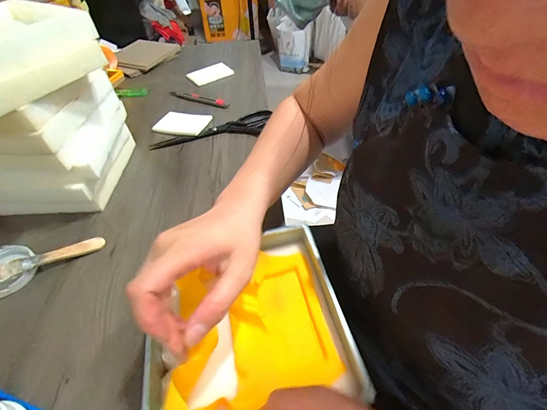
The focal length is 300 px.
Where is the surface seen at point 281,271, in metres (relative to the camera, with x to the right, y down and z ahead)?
(0.009, 0.078, 0.349)

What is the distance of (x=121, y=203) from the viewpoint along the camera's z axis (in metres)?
0.466

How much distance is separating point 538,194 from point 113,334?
390 millimetres

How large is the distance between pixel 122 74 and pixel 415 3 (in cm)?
71.0

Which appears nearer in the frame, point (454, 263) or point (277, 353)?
point (454, 263)

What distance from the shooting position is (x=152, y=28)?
4.528ft

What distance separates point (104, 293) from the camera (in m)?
0.374

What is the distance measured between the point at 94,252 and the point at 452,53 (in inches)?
17.64

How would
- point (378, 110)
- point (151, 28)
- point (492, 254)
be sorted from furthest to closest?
1. point (151, 28)
2. point (378, 110)
3. point (492, 254)

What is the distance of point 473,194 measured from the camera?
17.0 cm

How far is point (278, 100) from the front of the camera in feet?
8.438

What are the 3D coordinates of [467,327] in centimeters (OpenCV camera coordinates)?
(12.4, 7.8, 19.4)

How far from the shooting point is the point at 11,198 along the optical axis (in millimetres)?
437

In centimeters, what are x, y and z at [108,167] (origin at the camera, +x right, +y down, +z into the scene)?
(-26.8, -6.0, 48.3)

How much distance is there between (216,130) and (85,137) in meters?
0.233

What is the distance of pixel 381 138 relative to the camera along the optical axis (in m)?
0.237

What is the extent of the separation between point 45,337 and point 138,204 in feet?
0.672

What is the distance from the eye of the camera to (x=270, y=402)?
0.219 m

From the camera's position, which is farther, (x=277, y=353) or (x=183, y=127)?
(x=183, y=127)

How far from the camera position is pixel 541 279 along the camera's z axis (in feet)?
0.507

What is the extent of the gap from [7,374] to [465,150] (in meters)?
0.460

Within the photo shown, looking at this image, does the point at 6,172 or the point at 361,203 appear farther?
the point at 6,172

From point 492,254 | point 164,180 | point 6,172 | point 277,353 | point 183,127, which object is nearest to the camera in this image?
point 492,254
